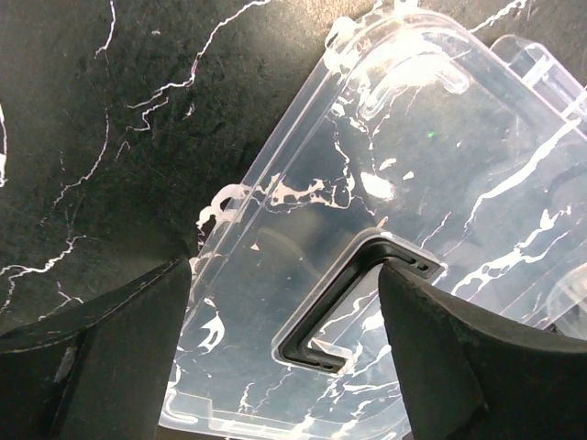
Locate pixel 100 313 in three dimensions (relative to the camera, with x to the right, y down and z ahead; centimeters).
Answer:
(-4.6, 2.2, 8.7)

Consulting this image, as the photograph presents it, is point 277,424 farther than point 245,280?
Yes

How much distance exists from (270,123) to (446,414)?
102 millimetres

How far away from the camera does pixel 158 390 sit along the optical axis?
0.373 ft

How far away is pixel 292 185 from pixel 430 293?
66 mm

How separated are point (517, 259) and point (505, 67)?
0.336 feet

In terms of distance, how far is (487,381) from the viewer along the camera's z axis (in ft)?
0.219

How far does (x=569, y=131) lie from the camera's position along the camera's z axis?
147 millimetres

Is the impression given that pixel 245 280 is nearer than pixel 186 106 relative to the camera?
No

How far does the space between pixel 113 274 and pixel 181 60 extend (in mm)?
95

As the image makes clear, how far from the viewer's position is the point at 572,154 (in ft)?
0.502

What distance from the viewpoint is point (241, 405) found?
22.3cm

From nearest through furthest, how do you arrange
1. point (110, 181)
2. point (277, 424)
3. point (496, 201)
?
point (110, 181) → point (496, 201) → point (277, 424)

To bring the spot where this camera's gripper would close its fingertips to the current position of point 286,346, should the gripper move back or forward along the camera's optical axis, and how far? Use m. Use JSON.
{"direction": "forward", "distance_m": 0.043}

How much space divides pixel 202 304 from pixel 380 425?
18.0 cm

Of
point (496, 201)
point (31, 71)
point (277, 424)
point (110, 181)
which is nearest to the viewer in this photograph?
point (31, 71)

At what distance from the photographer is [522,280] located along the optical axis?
7.63 inches

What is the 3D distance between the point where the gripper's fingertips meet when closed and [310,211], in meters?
0.026

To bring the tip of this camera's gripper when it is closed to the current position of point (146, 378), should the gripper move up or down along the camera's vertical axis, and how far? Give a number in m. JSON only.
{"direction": "down", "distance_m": 0.027}

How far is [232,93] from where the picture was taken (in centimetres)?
12.0

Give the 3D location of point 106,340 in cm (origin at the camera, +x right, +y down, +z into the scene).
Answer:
(-4.1, 2.7, 8.1)

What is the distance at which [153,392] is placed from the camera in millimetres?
110

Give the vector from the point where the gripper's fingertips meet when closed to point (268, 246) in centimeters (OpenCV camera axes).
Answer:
(-0.6, -0.9, 0.8)

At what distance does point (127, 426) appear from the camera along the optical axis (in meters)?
0.092

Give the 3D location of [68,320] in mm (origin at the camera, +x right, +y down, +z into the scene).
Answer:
(-51, 23, 83)

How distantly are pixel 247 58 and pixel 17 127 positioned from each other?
7.9cm

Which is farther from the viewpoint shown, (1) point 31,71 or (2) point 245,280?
(2) point 245,280
